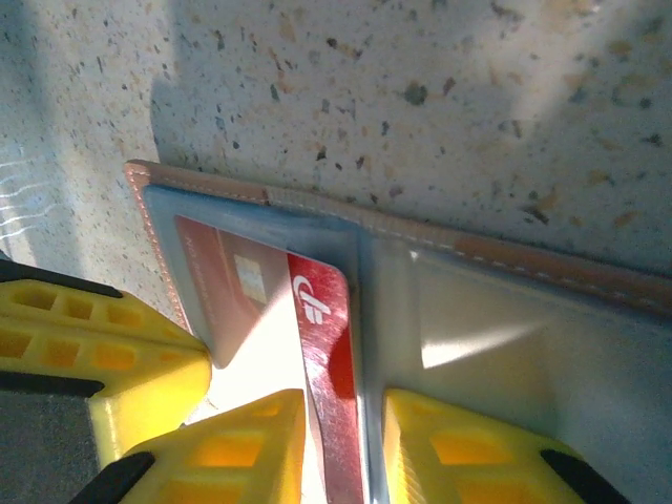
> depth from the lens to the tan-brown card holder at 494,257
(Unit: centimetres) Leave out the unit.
6.2
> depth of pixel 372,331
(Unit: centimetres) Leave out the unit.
8.3
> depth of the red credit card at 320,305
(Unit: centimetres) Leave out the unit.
8.5
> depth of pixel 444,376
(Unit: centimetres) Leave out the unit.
7.6
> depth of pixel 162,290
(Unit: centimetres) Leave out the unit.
16.3
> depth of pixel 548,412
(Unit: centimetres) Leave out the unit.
6.5
